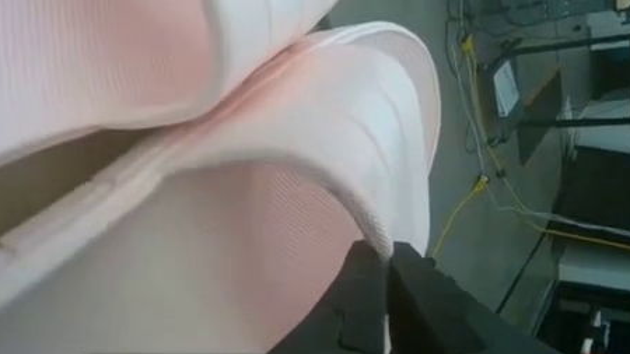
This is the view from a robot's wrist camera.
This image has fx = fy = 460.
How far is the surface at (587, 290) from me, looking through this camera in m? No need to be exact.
4.6 metres
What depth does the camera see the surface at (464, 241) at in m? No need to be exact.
3.0 metres
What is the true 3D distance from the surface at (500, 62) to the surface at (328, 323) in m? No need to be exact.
3.3 metres
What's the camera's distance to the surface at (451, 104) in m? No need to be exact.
2.8 metres
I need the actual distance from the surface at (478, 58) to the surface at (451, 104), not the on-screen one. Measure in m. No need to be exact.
0.4 metres
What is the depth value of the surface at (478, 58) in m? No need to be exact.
3.0 metres
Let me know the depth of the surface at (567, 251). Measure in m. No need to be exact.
4.7 metres
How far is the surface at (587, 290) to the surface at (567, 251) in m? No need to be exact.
0.4 metres
